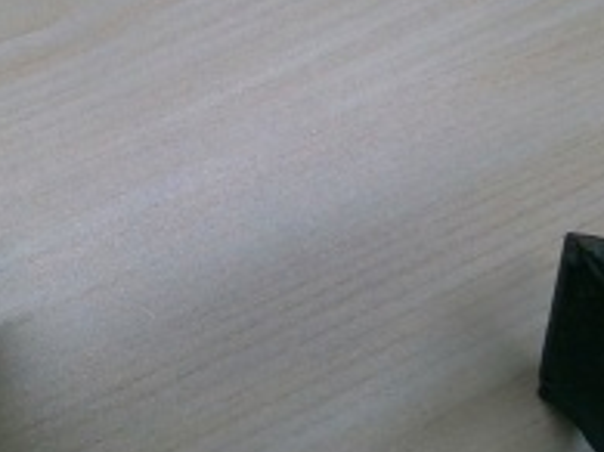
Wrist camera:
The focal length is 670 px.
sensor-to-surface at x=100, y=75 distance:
4.7 inches.
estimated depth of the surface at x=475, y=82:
5.2 inches.
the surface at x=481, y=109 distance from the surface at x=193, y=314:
2.6 inches.
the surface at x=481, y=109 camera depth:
5.0 inches.
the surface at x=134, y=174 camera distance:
4.4 inches.
